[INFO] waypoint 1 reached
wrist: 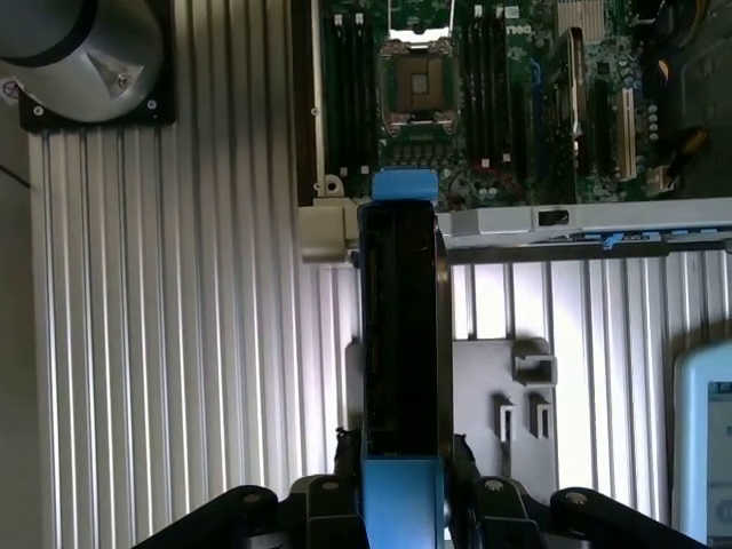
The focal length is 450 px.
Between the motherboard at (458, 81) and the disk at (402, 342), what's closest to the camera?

The disk

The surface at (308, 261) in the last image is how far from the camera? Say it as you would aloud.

Thirty centimetres

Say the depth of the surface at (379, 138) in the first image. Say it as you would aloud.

Forty-four centimetres

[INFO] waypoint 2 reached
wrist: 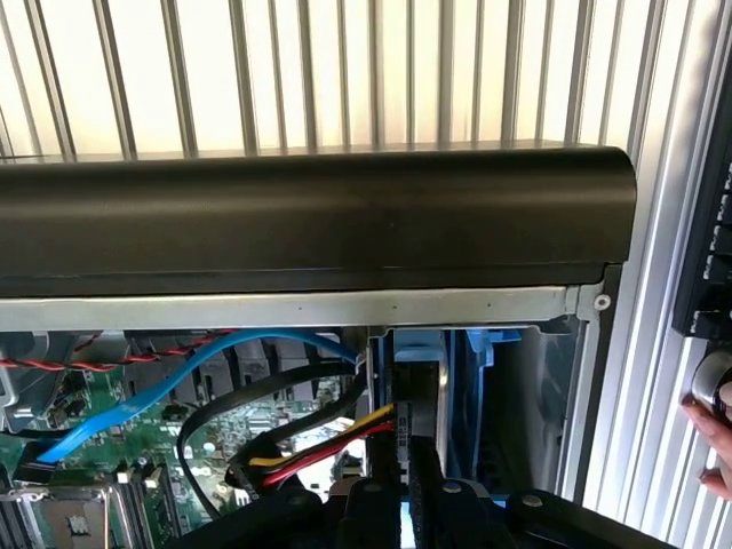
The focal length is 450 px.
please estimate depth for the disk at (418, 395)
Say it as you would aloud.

Sixteen centimetres

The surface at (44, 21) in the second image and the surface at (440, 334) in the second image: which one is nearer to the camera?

The surface at (440, 334) in the second image

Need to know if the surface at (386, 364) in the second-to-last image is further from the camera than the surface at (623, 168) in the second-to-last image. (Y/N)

N

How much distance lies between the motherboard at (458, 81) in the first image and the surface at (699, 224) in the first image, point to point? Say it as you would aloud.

Twenty-five centimetres

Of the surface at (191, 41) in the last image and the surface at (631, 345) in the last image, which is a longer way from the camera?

The surface at (631, 345) in the last image

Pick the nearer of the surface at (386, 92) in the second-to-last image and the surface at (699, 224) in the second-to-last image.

The surface at (699, 224) in the second-to-last image

